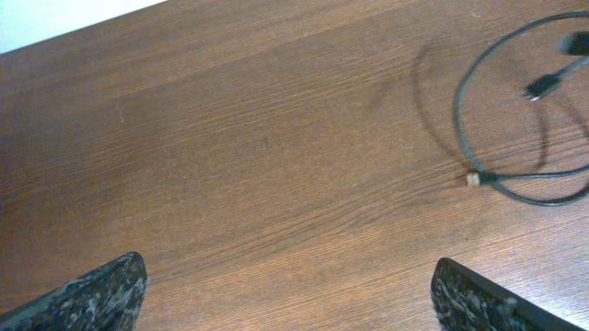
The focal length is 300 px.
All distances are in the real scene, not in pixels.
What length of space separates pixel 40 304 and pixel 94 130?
1.465 ft

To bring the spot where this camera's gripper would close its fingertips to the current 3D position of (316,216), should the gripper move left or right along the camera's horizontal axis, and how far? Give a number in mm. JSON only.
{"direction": "right", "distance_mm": 26}

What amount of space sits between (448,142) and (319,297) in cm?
24.6

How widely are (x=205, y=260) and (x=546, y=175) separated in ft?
1.380

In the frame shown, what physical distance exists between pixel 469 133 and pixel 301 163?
0.215 meters

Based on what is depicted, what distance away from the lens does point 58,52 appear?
0.473 meters

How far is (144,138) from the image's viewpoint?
418mm

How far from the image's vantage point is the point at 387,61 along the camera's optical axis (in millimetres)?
412

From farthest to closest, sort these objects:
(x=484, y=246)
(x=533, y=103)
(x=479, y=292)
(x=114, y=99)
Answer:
(x=114, y=99)
(x=533, y=103)
(x=484, y=246)
(x=479, y=292)

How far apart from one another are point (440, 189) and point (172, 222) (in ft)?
1.099

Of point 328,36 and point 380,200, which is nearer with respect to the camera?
point 380,200

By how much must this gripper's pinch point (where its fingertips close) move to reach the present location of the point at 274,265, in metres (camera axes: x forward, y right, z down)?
(0.258, -0.023, 0.084)

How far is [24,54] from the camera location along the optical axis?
47.9 centimetres

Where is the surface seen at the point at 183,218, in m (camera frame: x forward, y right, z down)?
(0.381, -0.142, 0.067)

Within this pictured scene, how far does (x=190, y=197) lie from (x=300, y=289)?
18.0 centimetres

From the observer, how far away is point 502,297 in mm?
68

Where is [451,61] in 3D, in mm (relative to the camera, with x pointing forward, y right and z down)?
(403, 212, -143)

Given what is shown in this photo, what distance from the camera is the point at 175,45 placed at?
17.90 inches

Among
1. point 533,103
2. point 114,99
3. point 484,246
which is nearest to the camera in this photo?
point 484,246

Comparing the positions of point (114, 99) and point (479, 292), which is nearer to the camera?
point (479, 292)

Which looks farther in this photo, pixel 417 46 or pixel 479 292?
pixel 417 46

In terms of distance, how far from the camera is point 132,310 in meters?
0.086

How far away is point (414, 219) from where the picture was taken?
13.85 inches

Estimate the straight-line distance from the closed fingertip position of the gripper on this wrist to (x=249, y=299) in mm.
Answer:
283

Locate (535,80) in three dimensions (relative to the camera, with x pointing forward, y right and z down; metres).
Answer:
(0.384, 0.312, -0.111)

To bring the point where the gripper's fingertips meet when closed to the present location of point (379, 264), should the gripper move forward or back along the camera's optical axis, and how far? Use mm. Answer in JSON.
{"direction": "forward", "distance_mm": 247}

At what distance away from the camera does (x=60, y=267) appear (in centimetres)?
37.9
